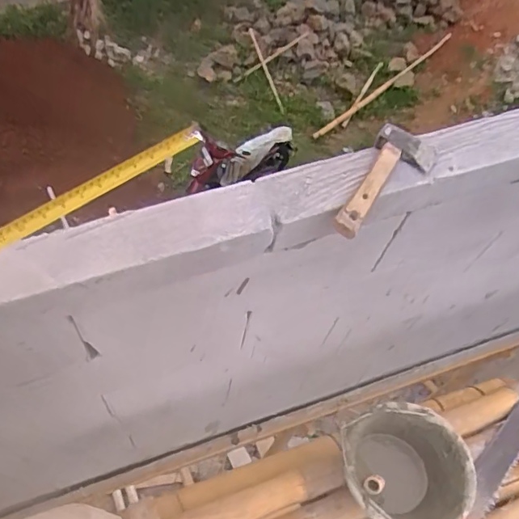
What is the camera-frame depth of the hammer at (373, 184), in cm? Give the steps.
Edge pixels: (404, 130), (349, 237)
Real span across the line of sight ≈ 18.8 cm
Span in the image = √((404 - 349)² + (237 - 130)²) = 120 px
Focal length ≈ 490 px
Distance from the camera = focal length × real span / span in the image = 490 × 18.8 / 120 = 76.8 cm
